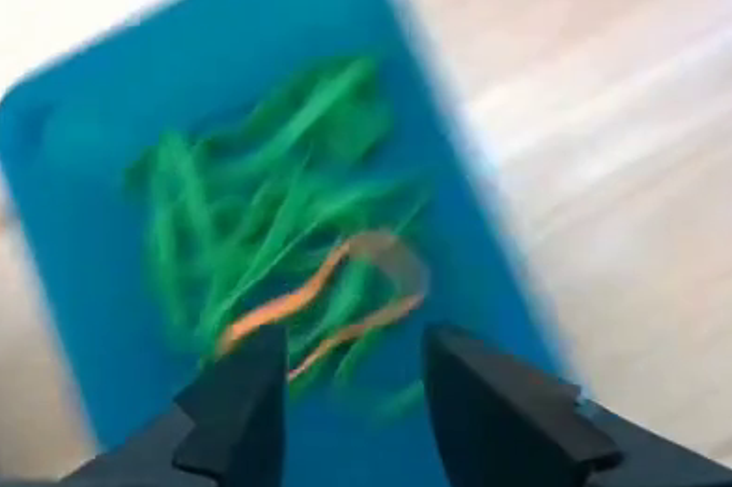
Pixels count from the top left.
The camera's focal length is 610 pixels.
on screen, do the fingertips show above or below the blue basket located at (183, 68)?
below
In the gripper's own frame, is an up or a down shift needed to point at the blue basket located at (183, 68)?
up
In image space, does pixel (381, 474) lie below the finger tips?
yes
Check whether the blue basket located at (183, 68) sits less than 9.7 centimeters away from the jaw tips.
no
